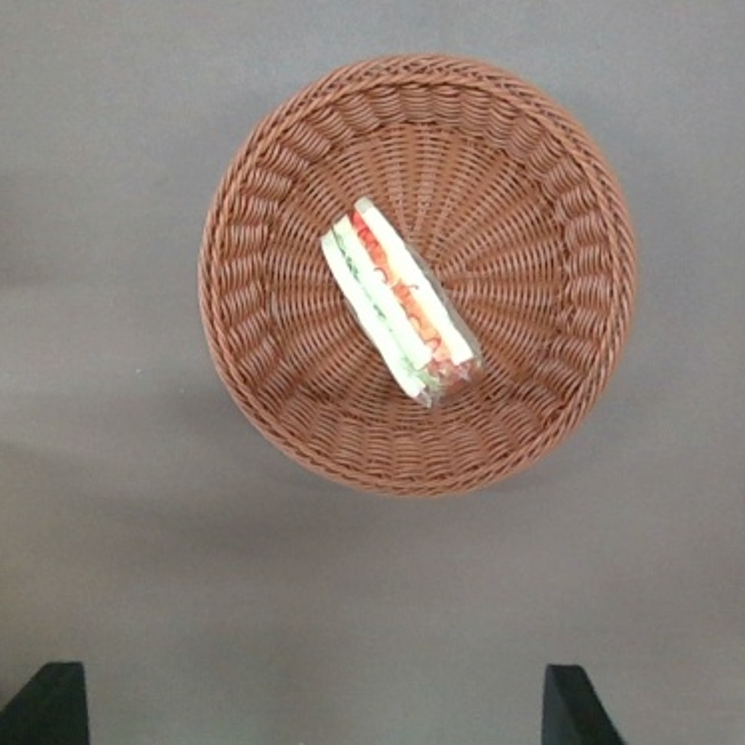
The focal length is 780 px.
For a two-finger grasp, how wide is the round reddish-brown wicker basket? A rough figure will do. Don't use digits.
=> Twenty-nine centimetres
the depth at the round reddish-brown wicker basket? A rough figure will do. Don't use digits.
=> Fifty-five centimetres
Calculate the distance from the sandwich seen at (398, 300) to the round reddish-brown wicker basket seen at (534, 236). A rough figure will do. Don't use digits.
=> Thirteen centimetres
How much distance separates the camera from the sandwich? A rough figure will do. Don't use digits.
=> Forty-eight centimetres
